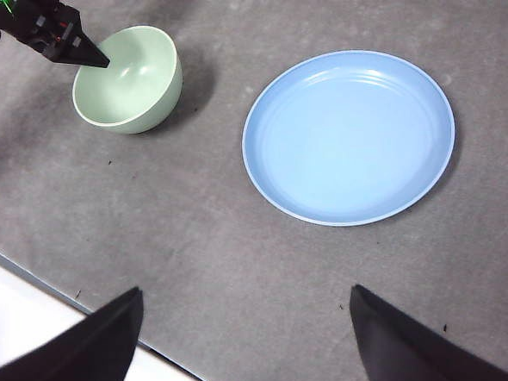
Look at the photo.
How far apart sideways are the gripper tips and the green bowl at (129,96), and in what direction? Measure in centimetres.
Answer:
15.0 to the left
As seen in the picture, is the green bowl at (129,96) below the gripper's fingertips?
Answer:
No
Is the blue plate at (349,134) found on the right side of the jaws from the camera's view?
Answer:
Yes
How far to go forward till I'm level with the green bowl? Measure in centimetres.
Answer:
41.5
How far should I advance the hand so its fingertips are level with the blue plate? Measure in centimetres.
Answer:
29.6
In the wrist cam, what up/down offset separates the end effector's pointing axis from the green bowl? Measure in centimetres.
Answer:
2.1 up
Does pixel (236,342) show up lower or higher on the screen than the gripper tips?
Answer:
Lower
